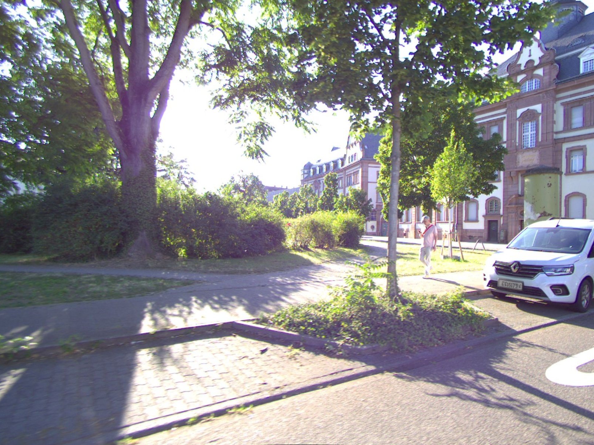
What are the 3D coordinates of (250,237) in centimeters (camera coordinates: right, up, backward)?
(-173, -56, -1378)

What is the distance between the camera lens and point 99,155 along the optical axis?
1315 centimetres

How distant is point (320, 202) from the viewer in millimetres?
57594

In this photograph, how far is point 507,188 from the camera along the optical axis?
39.4 m

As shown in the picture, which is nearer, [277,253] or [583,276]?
[583,276]

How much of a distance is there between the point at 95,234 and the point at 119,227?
2.25ft

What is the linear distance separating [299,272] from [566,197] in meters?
36.3

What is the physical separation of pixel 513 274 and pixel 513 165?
36.9 metres

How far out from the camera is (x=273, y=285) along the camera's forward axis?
26.0ft

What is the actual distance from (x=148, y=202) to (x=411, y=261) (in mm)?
9148

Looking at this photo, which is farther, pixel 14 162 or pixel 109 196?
pixel 14 162

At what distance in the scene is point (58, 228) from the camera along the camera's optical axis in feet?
36.8

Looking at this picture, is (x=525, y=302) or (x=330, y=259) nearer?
(x=525, y=302)

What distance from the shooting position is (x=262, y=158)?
1369 centimetres

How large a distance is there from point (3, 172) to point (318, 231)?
13.4 meters

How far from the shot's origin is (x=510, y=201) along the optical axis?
3825 centimetres

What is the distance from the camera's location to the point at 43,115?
13995mm

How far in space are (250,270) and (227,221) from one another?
3.89 meters

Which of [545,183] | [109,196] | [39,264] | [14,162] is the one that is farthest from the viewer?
[545,183]

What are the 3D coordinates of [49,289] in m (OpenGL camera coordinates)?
(-4.40, -1.15, -6.59)

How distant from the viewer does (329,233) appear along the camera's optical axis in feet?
62.4

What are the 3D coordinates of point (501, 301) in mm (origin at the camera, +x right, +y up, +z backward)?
(4138, -1543, -7309)

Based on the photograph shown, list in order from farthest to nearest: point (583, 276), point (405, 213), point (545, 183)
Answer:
point (405, 213), point (545, 183), point (583, 276)
